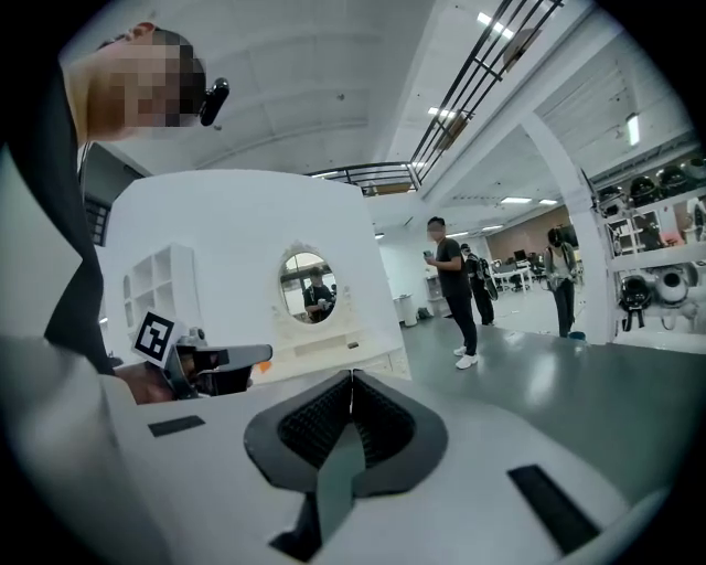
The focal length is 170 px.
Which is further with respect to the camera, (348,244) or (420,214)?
(420,214)

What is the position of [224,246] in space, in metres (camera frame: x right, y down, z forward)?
(-1.099, -0.344, 1.194)

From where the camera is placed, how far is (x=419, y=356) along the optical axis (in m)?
2.19

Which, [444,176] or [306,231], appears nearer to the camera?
[306,231]

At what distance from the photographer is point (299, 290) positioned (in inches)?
50.45

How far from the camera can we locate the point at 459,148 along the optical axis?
1.64 meters

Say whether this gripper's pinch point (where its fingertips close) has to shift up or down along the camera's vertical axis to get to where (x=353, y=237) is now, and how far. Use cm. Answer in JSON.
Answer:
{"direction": "up", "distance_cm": 44.8}

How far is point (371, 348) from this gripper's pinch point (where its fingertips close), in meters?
0.92

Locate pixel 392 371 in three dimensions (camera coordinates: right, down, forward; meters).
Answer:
(0.216, 0.472, 0.861)

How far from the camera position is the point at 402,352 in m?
0.88

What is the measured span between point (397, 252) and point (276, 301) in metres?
3.56

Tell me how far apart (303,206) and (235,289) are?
2.886ft

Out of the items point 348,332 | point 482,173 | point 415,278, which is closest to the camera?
point 348,332

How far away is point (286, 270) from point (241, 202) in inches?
30.74

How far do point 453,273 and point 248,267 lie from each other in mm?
1925

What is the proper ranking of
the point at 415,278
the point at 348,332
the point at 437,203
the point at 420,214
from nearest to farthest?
the point at 348,332 → the point at 437,203 → the point at 420,214 → the point at 415,278

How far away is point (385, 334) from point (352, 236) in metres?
0.80

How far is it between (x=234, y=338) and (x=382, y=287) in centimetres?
127.4

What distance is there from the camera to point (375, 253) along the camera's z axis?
132.4cm

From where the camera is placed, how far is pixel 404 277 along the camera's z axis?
410.1 centimetres

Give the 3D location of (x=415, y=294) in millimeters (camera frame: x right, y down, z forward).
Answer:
(1574, 184, 4090)

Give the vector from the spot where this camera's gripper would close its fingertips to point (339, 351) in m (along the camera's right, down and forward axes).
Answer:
(-0.085, 0.364, 0.927)

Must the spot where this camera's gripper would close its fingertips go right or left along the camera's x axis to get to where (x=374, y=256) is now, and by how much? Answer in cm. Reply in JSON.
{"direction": "right", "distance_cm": 17.6}

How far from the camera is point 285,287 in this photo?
126.4 centimetres

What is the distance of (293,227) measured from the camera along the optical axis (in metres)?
1.25

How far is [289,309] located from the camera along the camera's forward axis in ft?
4.08

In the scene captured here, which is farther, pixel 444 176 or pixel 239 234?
pixel 444 176
